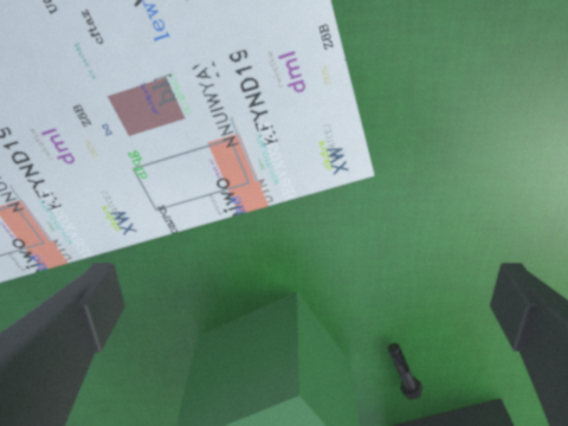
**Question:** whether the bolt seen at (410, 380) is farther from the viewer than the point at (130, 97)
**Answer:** yes

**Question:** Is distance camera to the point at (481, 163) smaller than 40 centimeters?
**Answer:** yes

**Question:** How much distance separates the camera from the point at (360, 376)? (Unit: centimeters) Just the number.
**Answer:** 21.7

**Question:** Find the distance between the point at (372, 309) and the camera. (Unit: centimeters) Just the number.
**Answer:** 19.5

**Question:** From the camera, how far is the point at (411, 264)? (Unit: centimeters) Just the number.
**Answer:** 18.2

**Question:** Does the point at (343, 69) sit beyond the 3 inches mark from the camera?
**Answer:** yes

